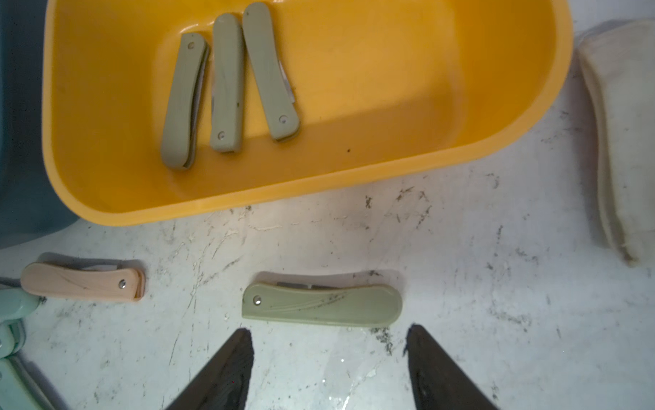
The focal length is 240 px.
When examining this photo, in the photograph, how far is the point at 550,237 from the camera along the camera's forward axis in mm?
144

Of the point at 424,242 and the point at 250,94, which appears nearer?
the point at 424,242

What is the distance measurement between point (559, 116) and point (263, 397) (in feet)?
0.821

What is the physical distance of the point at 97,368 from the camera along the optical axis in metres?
0.177

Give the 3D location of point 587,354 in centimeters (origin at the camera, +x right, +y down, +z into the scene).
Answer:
(14.3, 7.7, 13.5)

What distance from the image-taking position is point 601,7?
0.155 m

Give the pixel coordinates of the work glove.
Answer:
[636,133]

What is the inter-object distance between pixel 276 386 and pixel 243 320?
44 mm

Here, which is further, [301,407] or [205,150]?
[205,150]

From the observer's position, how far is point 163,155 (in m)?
0.175

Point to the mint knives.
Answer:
[3, 308]

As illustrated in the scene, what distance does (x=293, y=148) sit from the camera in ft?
0.569

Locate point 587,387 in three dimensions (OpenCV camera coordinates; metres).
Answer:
(0.141, 0.092, 0.133)

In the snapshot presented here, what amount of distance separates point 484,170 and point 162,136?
224 millimetres

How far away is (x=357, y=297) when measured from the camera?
15.3 cm

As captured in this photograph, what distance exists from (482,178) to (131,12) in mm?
259

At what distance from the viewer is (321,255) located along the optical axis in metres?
0.164

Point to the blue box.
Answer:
(10, 140)

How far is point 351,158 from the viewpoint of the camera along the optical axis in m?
0.166
